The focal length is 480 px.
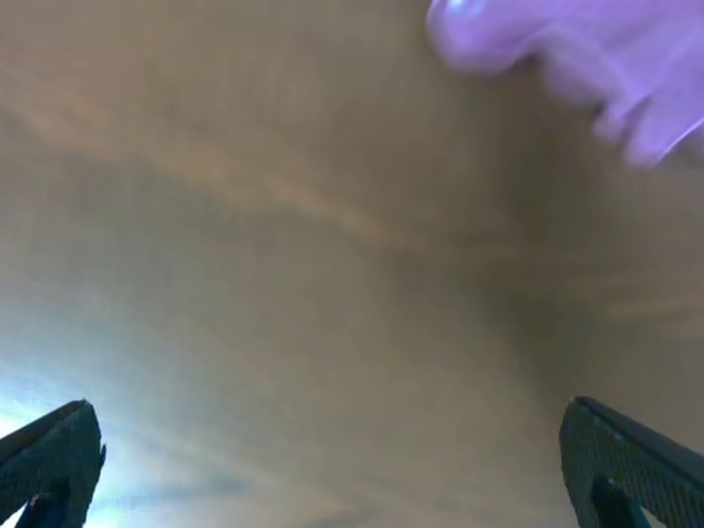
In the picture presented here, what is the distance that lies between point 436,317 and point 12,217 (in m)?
0.296

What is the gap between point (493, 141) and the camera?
38.7 cm

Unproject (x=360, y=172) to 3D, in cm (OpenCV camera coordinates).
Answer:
(0.6, -6.8, 35.7)

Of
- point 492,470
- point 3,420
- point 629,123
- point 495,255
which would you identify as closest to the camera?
point 3,420

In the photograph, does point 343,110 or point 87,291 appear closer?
point 87,291

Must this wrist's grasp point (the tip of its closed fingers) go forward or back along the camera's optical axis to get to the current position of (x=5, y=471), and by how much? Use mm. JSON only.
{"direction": "back", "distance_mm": 29}

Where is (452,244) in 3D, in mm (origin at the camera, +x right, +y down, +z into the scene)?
(75, -15, 364)

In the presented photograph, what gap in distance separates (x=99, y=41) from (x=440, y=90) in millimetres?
259

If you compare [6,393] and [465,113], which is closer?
[6,393]

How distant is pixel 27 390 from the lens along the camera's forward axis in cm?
28.1

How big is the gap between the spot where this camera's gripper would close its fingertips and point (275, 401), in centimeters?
23.2

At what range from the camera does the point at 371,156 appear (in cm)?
36.1

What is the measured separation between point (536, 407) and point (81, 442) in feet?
1.100

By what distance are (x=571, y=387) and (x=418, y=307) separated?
13.2 cm

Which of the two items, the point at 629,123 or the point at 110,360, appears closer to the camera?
the point at 110,360

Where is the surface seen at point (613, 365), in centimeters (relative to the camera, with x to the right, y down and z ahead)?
(20.1, 7.8, 37.7)

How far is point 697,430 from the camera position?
1.259ft

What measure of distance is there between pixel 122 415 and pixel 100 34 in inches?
10.49

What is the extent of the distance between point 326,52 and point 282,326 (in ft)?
0.700

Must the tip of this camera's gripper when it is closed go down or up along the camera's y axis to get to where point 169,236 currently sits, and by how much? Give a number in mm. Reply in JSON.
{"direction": "up", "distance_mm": 53}

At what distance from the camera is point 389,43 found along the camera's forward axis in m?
0.381

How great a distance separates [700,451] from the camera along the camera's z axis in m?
0.382

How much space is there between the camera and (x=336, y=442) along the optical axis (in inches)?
12.59

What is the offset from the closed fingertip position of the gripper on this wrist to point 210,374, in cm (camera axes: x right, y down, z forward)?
(-8.7, 3.8, 21.4)

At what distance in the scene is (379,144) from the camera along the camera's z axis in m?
0.364

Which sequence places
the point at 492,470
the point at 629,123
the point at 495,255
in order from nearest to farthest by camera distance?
1. the point at 492,470
2. the point at 495,255
3. the point at 629,123

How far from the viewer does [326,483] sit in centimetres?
31.4
